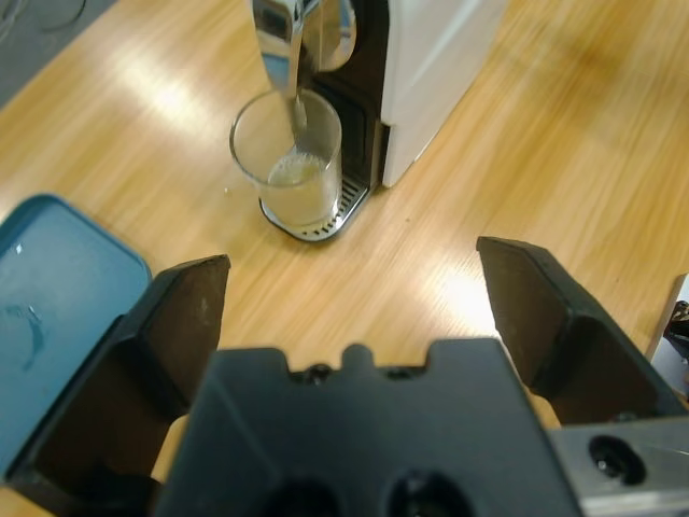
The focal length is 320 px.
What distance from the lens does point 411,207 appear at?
31.2 cm

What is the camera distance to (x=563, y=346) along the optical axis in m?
0.076

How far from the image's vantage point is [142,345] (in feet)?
0.238

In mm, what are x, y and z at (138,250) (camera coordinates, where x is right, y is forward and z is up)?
(-202, 302, 27)

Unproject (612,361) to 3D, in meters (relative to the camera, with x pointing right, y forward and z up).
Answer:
(0.055, 0.067, -0.017)

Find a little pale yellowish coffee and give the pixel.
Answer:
[298,181]

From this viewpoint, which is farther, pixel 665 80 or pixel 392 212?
pixel 665 80

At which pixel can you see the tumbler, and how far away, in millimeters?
(289, 162), 288 millimeters

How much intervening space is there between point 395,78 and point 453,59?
92 millimetres

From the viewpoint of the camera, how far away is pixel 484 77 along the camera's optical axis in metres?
0.347

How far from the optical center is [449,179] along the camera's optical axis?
31.9 centimetres

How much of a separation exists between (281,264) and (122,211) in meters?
0.168

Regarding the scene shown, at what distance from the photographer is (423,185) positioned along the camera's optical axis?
31.7cm

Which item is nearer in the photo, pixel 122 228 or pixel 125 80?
pixel 122 228

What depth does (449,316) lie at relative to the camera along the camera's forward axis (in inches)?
11.28

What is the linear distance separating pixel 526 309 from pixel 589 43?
0.449 meters

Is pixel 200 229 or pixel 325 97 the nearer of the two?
pixel 325 97

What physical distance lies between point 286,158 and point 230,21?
223 millimetres

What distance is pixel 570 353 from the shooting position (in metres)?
0.076
